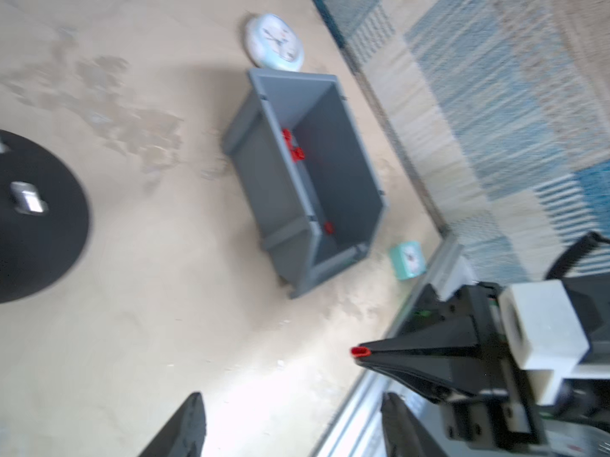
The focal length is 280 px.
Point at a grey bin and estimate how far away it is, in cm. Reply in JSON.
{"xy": [324, 187], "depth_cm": 46.6}
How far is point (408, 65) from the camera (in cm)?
62.9
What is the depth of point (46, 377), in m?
0.244
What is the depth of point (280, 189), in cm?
34.1
